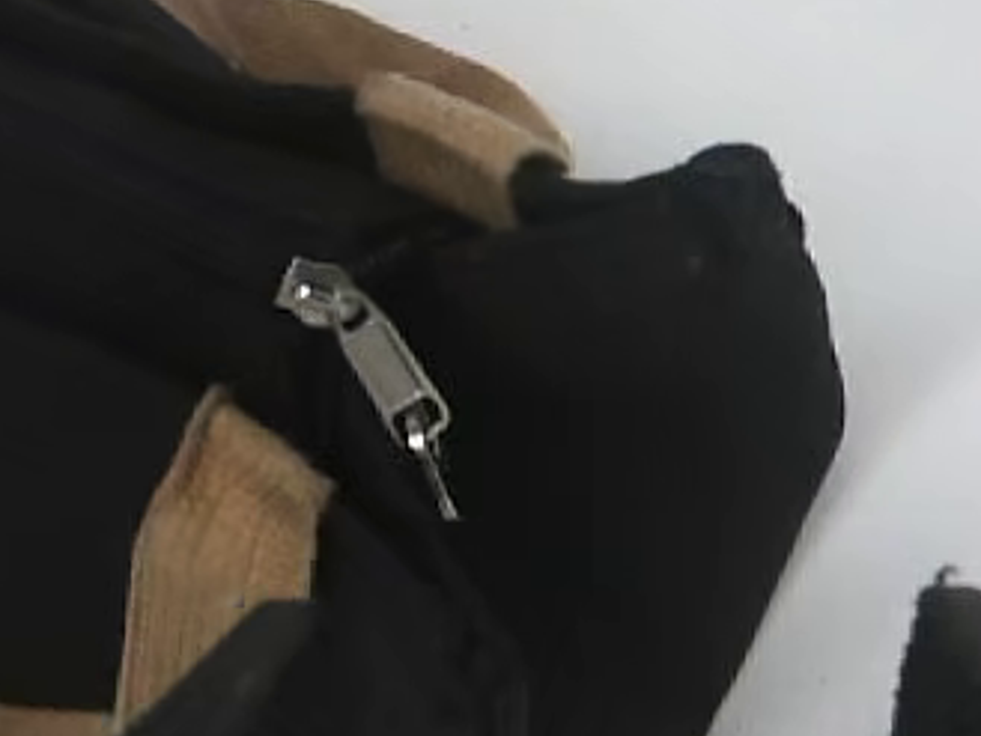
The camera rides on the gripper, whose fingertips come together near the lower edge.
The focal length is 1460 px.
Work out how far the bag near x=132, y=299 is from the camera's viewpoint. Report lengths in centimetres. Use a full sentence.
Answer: Relative to the camera, the bag near x=132, y=299 sits at a depth of 31.4 cm.
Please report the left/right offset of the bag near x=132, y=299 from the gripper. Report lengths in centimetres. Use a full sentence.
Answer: Lining my fingers up with the bag near x=132, y=299 takes a sideways move of 10.0 cm left.
